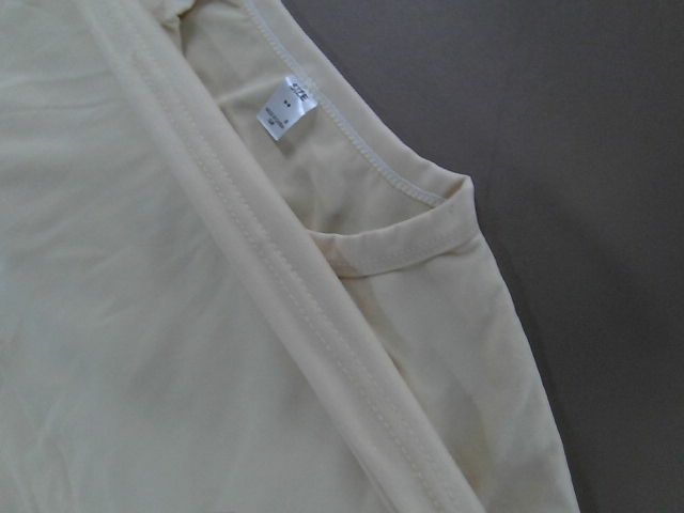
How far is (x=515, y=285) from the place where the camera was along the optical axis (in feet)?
0.654

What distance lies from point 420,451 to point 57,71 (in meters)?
0.263

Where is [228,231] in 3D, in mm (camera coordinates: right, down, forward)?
(-51, -10, 218)

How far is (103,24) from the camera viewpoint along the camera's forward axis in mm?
239

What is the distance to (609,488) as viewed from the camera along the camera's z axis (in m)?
0.187

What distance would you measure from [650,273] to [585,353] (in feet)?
0.127

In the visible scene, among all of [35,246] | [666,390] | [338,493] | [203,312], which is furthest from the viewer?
[35,246]

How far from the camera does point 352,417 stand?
211 mm

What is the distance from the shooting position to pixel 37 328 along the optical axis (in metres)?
0.258

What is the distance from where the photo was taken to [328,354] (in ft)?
0.706

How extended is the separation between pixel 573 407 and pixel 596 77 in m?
0.130

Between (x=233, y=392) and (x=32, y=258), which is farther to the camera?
(x=32, y=258)

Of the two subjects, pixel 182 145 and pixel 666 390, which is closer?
pixel 666 390

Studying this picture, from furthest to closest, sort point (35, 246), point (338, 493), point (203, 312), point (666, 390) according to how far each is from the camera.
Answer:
point (35, 246) > point (203, 312) > point (338, 493) > point (666, 390)

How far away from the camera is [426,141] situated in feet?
0.691

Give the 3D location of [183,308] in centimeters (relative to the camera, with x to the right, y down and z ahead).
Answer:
(-7.6, 2.5, 23.5)

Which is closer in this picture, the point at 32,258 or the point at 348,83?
the point at 348,83

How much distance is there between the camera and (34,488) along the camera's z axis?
0.254 m

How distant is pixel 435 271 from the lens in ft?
0.678

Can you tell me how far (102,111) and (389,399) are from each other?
202 millimetres

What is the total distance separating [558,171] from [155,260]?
0.186m

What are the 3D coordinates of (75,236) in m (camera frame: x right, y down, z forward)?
(-0.138, -0.009, 0.254)
